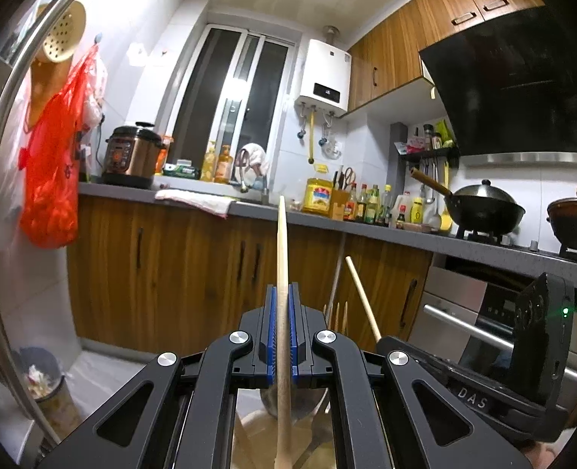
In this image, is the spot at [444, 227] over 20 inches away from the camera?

Yep

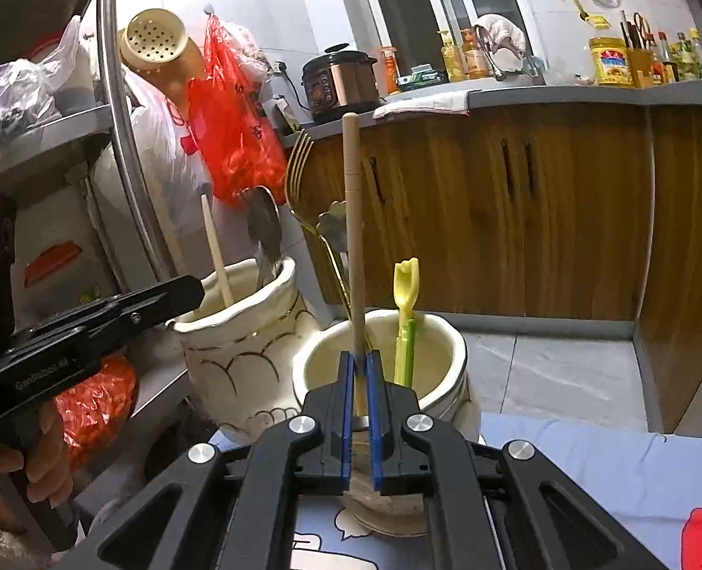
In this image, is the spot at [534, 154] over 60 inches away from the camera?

Nope

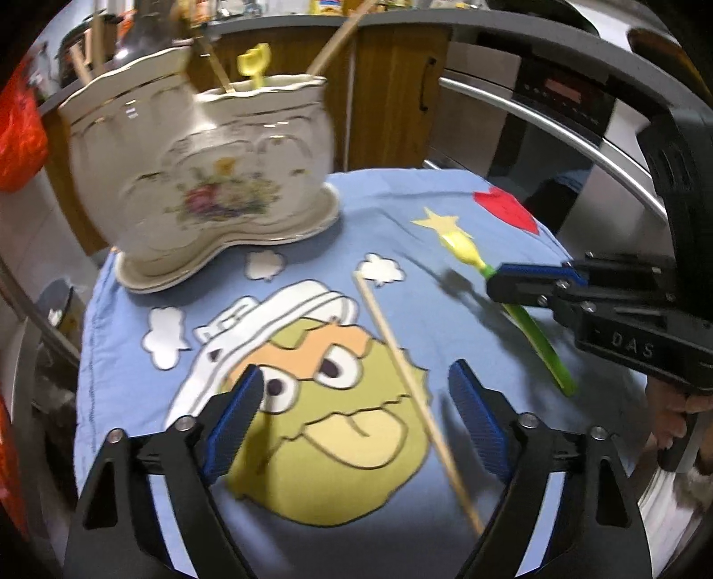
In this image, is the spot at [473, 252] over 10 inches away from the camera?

Nope

